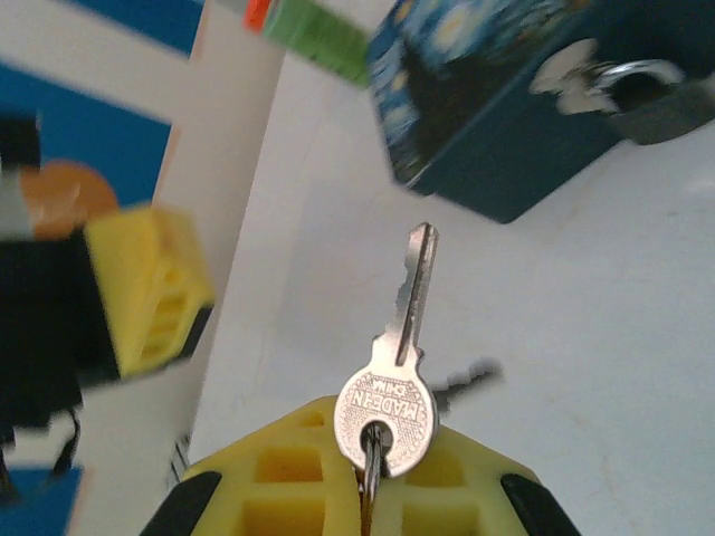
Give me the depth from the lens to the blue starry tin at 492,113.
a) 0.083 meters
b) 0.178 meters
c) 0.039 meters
b
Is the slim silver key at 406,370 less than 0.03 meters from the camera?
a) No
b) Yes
a
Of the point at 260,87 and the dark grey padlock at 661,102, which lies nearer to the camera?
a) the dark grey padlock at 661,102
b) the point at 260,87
a
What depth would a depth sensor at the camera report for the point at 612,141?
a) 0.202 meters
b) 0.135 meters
a
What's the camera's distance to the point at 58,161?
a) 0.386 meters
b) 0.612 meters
b
